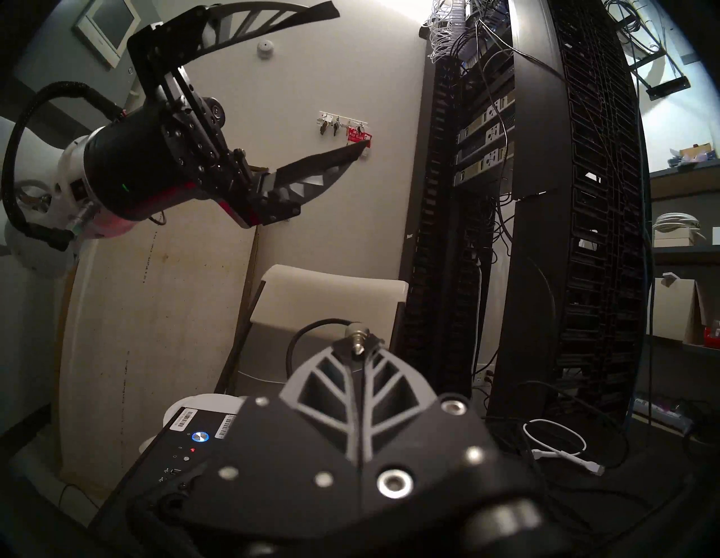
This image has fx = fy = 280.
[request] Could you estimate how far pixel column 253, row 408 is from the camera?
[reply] around 70 mm
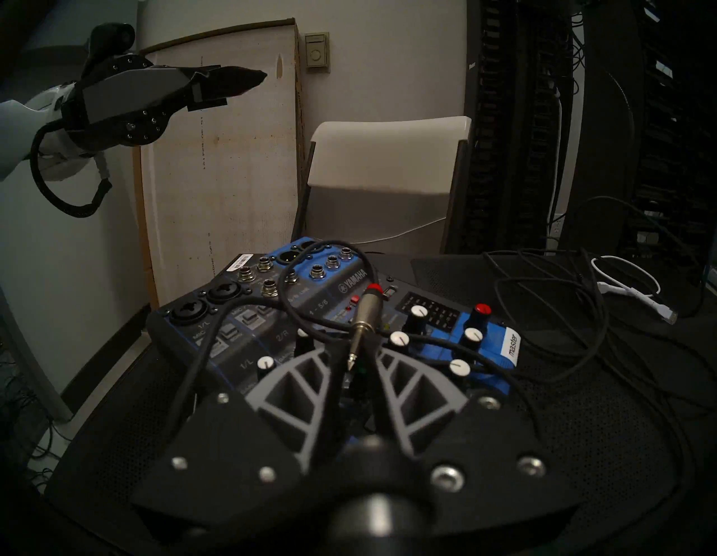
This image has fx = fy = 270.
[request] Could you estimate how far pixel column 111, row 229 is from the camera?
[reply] around 1005 mm
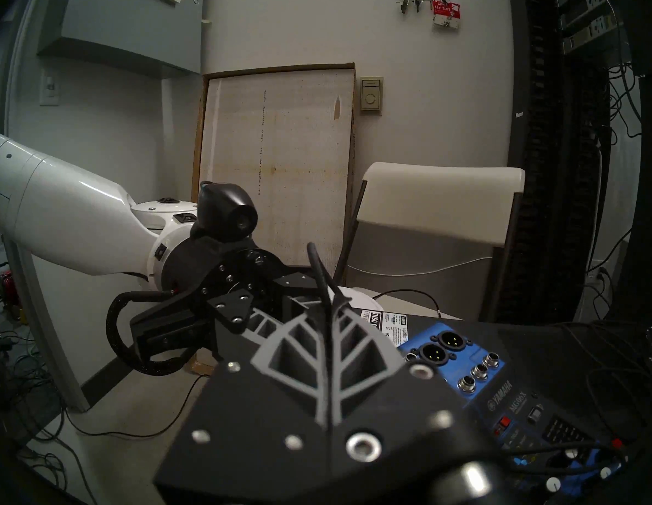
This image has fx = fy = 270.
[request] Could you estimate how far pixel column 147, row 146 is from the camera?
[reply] around 1002 mm
